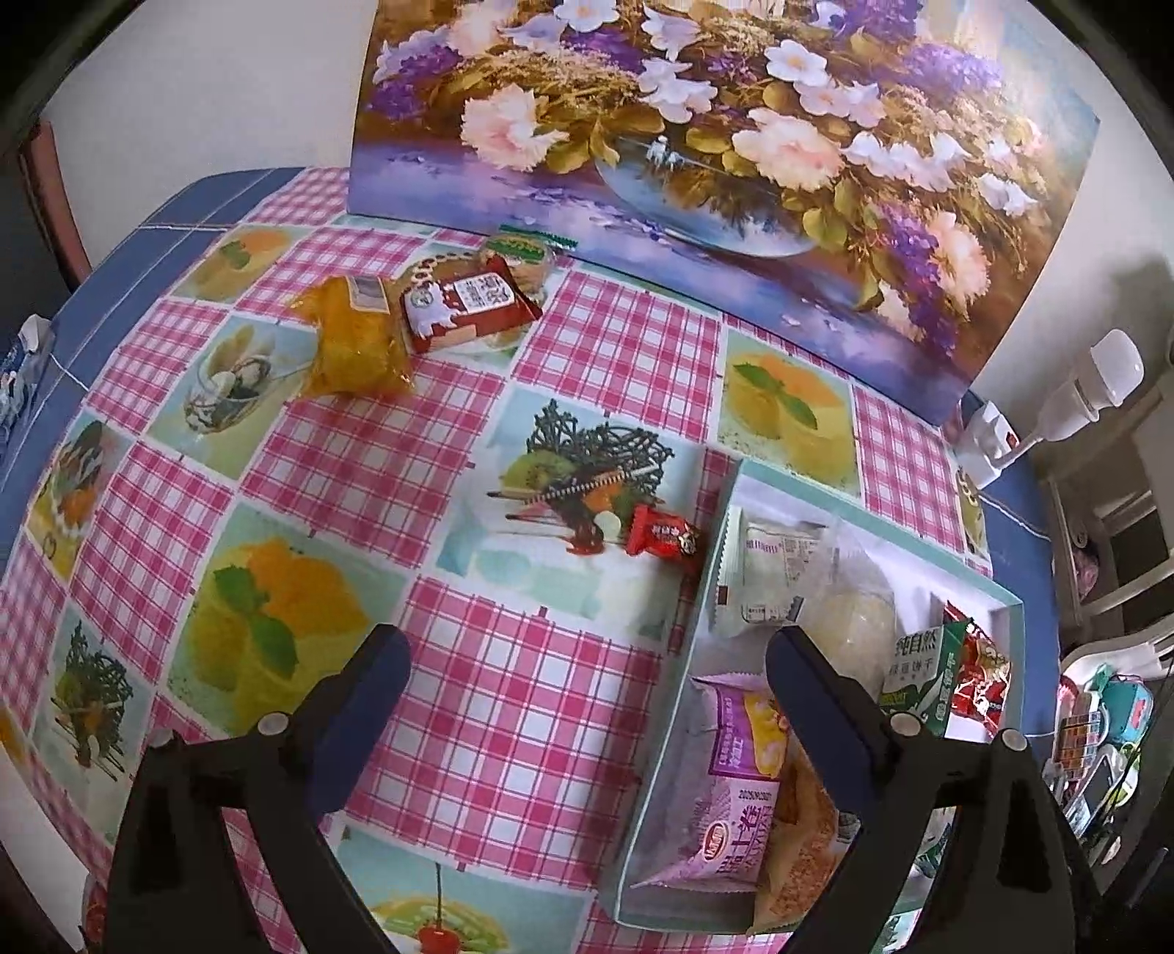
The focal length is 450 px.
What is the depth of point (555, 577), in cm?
21.4
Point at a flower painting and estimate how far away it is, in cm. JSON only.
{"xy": [698, 147], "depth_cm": 23.6}
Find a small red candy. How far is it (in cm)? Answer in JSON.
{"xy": [661, 534], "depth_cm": 21.8}
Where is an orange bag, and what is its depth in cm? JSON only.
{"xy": [353, 338], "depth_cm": 20.8}
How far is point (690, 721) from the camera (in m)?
0.167
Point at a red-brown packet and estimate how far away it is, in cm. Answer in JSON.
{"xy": [467, 301], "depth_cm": 24.9}
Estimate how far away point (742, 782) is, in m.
0.147
